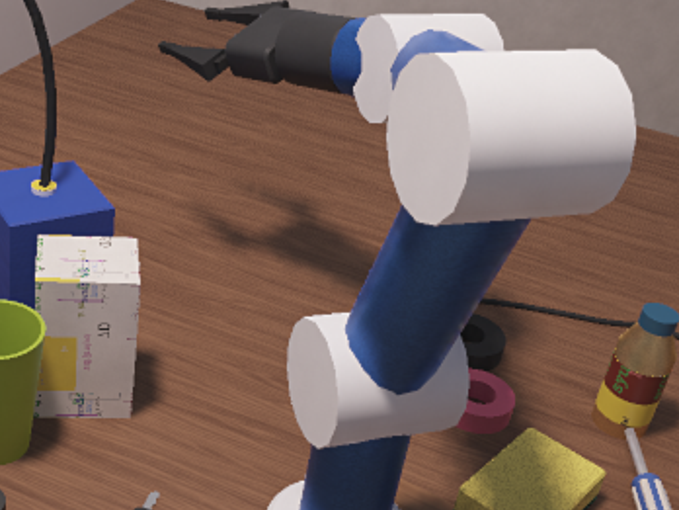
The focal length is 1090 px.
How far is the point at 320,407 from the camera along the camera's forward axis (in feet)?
2.175

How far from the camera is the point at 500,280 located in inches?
45.25

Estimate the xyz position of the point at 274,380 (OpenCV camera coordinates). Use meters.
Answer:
(-0.057, 0.109, 0.946)

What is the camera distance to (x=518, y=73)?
50.4 centimetres

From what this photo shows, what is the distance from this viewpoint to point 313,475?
0.720 m

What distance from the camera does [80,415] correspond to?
86.1 centimetres

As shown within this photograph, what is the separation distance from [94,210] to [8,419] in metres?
0.207

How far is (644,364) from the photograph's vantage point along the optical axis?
3.006 ft

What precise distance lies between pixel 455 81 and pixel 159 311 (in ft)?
1.879

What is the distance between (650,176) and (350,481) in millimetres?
858

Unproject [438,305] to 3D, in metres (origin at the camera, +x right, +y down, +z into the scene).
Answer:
(0.052, 0.027, 0.589)

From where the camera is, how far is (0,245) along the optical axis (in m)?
0.896

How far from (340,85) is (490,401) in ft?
1.007

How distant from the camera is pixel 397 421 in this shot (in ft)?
2.176
